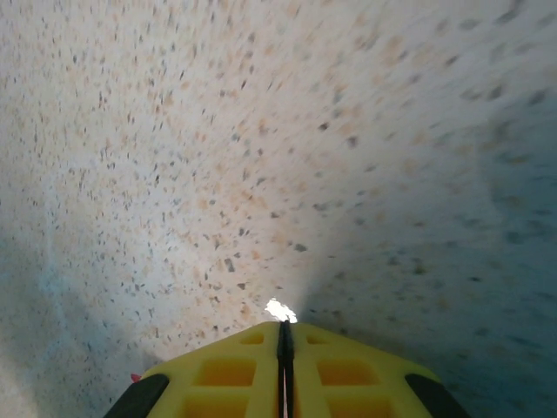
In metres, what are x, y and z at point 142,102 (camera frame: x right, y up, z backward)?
(-0.051, 0.041, -0.126)

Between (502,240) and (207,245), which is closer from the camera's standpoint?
(502,240)

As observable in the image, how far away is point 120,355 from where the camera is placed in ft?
0.529

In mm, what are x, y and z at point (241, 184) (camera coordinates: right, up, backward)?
(-11, 8, -102)

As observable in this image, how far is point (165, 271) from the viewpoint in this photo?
5.14 inches

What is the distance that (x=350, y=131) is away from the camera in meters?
0.080

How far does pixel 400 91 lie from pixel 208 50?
6.1 cm

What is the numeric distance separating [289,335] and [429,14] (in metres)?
0.075

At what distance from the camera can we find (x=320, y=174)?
86mm

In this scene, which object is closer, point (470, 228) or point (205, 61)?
point (470, 228)

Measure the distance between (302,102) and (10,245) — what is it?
0.252 meters

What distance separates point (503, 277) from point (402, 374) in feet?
0.089

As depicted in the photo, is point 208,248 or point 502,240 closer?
point 502,240

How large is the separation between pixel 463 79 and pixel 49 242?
0.217 meters

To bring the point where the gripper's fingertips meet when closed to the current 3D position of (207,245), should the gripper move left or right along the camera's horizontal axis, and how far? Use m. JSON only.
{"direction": "left", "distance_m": 0.026}

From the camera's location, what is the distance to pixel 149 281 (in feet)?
0.453

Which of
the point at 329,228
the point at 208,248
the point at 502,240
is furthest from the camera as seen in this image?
the point at 208,248

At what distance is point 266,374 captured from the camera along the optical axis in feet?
0.209

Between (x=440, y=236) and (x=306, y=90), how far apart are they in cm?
4.7

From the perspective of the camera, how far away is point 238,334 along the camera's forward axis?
8.1 cm

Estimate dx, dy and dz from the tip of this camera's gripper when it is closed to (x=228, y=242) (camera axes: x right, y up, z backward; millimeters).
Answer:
(-18, 25, -15)

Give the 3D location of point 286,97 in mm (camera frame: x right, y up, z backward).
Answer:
(2, 30, -89)

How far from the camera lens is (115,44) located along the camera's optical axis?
13.1 cm

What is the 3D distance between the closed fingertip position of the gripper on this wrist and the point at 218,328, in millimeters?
33

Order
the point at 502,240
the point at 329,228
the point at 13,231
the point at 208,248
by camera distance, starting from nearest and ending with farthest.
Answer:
the point at 502,240, the point at 329,228, the point at 208,248, the point at 13,231

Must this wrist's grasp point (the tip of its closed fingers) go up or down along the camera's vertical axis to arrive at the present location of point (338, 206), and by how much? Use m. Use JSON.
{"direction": "up", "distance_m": 0.036}

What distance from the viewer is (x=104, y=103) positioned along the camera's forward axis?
14.1 cm
